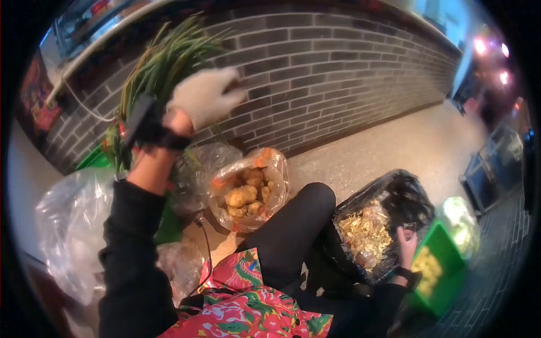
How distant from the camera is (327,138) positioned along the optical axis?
115.2 centimetres

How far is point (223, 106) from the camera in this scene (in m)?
0.225

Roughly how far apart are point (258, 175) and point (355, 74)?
2.433 ft

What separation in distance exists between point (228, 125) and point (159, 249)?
60.5 cm

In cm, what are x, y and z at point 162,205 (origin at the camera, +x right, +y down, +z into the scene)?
(-18.7, 5.8, 24.8)

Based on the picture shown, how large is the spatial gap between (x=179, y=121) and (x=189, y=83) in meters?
0.065

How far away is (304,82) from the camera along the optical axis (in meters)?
0.697

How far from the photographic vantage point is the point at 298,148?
110.4cm

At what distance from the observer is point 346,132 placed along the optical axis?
117.3 centimetres

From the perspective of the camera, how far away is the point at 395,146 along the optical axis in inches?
45.91

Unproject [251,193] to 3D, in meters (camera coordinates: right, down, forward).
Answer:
(-0.082, 0.084, 0.648)

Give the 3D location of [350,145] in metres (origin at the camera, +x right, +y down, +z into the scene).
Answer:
(0.572, -0.193, 1.175)

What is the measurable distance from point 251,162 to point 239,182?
0.151m

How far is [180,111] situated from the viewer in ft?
0.643

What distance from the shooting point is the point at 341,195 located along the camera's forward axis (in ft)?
3.335

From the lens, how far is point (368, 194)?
71.9 centimetres
